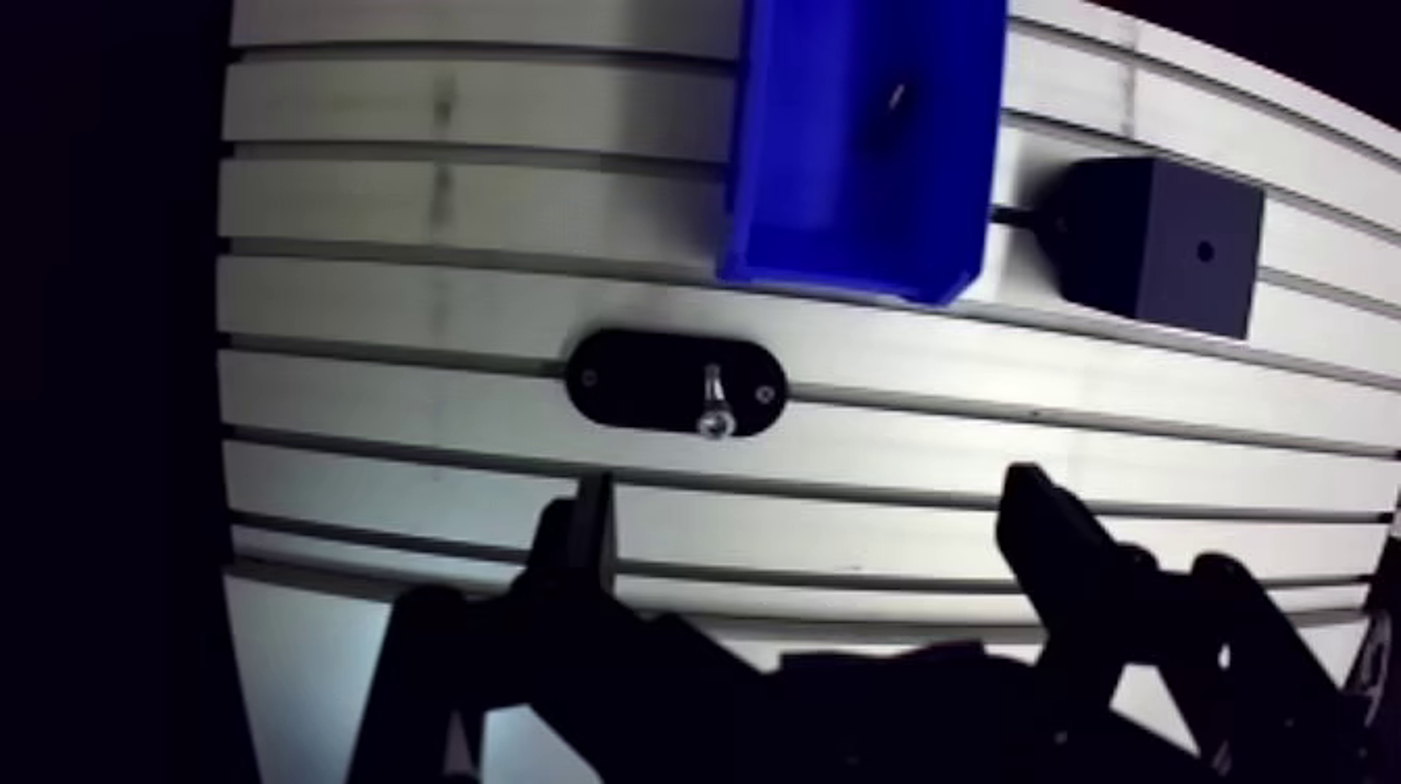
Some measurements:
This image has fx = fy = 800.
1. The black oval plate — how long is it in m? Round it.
About 0.11 m
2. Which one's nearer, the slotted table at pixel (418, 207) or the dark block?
The dark block
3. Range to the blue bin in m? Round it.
About 0.36 m
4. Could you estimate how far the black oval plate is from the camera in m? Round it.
About 0.37 m
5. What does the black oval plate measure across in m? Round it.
About 0.05 m
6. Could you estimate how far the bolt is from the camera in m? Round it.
About 0.34 m
